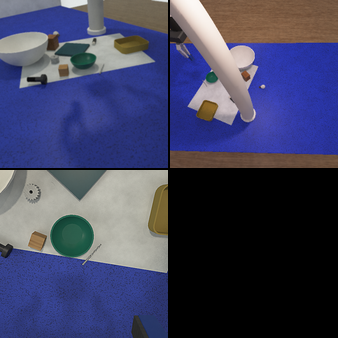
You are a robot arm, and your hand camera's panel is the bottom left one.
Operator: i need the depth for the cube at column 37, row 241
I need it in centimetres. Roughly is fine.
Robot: 33 cm or so.
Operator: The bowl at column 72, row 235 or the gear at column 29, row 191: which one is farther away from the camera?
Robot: Looks like the bowl.
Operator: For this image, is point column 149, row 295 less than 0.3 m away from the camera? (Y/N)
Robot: N
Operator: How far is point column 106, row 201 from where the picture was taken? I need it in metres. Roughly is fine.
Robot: Approximately 0.34 m.
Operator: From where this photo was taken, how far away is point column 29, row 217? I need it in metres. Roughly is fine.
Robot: Close to 0.34 m.
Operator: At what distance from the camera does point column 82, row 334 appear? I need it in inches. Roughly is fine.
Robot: I'd say 17 in.
